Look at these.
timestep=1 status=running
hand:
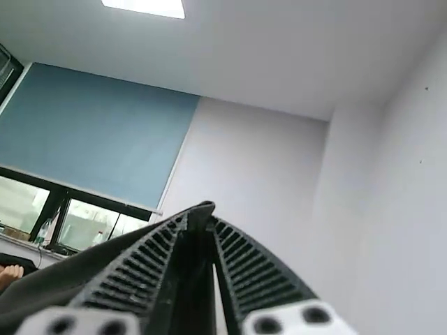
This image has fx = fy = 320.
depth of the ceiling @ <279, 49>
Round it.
Somewhere near 153cm.
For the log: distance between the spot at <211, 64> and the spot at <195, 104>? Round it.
approx 38cm
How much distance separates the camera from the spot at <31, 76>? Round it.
It's roughly 234cm from the lens.
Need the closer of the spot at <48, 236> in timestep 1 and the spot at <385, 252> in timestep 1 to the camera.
The spot at <385, 252> in timestep 1, it seems.
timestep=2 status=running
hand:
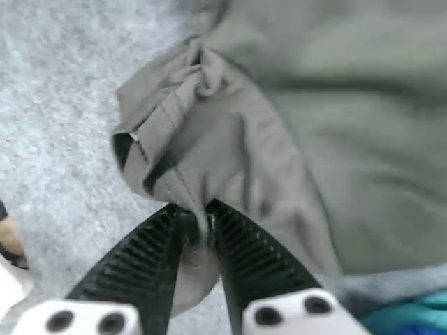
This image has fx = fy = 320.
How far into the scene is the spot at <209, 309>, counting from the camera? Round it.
It's roughly 21cm from the lens.
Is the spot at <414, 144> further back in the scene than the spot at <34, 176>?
Nope
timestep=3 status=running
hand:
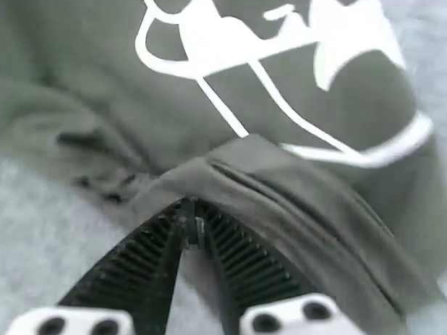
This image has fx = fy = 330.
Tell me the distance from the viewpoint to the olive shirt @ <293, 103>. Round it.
Close to 13cm.
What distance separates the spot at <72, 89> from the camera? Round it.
About 13cm.
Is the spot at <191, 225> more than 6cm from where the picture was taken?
Yep
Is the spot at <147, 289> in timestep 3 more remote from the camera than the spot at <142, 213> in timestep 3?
Nope
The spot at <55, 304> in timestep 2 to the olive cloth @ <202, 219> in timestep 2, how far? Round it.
~6cm
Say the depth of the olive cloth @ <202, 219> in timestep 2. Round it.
The depth is 13cm.
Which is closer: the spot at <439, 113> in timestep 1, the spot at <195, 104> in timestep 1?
That would be the spot at <439, 113> in timestep 1.
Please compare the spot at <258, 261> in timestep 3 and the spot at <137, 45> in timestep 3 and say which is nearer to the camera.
Should be the spot at <258, 261> in timestep 3.
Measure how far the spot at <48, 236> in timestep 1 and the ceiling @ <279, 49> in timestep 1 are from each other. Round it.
About 170cm apart.
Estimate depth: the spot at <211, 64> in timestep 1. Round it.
Depth: 177cm.
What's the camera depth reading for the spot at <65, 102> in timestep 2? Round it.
Estimated at 14cm.
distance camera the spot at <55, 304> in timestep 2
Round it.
Roughly 7cm.
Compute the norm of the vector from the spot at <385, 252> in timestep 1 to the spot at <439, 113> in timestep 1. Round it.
Roughly 53cm.
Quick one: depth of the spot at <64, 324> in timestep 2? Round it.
I'd say 7cm.
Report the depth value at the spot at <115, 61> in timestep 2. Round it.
Depth: 13cm.
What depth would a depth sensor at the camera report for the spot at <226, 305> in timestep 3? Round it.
Looks like 9cm.
